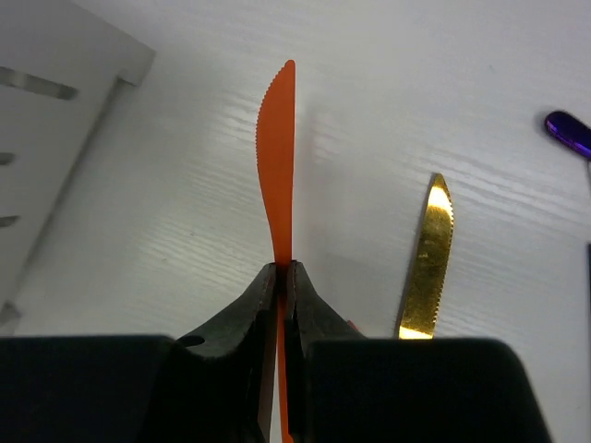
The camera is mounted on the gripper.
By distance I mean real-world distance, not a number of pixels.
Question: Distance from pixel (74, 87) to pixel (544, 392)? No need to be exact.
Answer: 0.26 meters

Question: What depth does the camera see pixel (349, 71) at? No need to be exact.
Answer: 0.17 meters

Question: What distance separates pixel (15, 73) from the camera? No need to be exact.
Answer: 0.12 meters

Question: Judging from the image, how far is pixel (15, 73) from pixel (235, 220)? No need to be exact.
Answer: 0.10 meters

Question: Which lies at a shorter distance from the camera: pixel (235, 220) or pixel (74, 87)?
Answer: Pixel (74, 87)

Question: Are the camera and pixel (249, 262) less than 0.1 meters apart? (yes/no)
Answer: No

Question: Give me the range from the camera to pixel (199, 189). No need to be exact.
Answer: 0.19 meters

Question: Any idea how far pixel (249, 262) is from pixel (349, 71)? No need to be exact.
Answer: 0.11 meters

